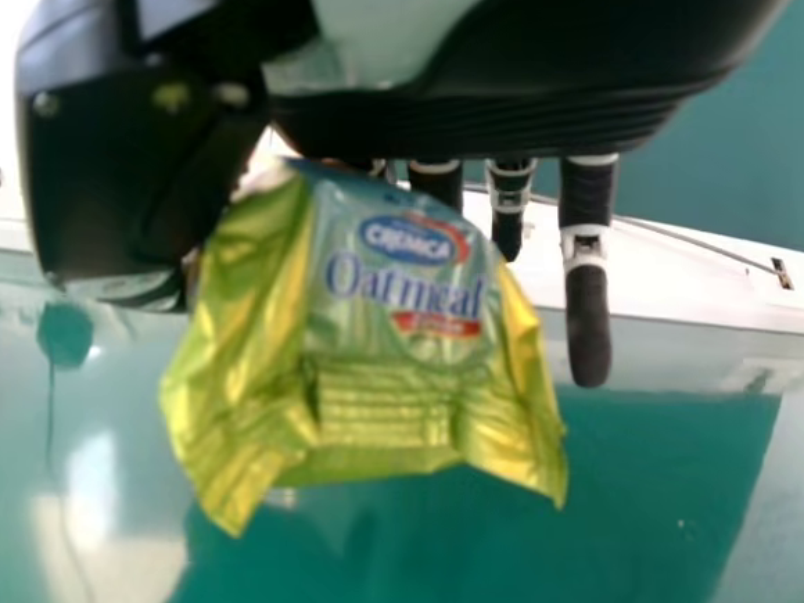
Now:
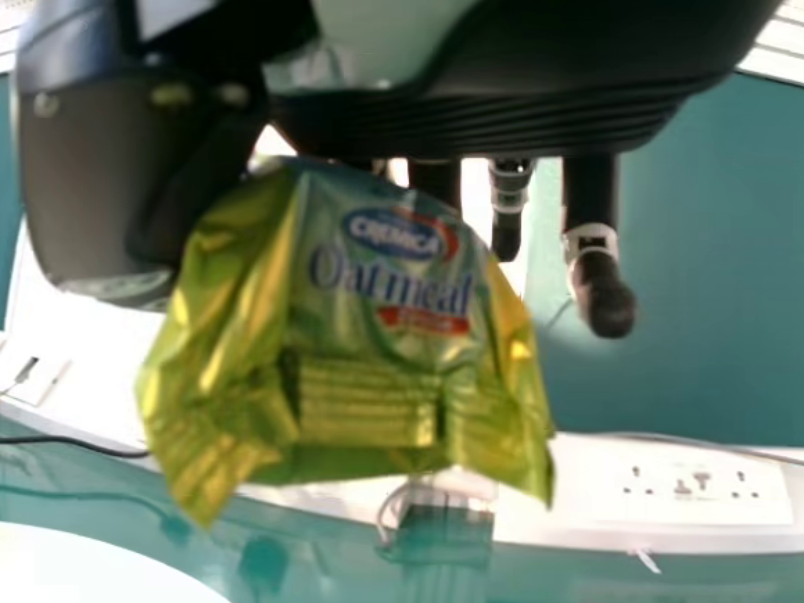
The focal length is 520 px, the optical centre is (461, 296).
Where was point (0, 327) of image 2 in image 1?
out of view
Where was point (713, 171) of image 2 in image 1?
out of view
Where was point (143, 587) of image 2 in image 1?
out of view
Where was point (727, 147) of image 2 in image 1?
out of view
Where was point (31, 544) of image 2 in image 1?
out of view
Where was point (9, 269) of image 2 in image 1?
out of view
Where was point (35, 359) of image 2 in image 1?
out of view
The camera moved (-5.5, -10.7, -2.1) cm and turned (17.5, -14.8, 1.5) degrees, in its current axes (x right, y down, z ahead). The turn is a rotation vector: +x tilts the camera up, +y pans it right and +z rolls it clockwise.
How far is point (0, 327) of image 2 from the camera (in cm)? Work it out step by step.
Match in image 1: out of view, so can't triangulate
Depth: about 66.9 cm
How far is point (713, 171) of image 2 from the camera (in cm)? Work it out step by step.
Match in image 1: out of view, so can't triangulate
Depth: about 60.1 cm
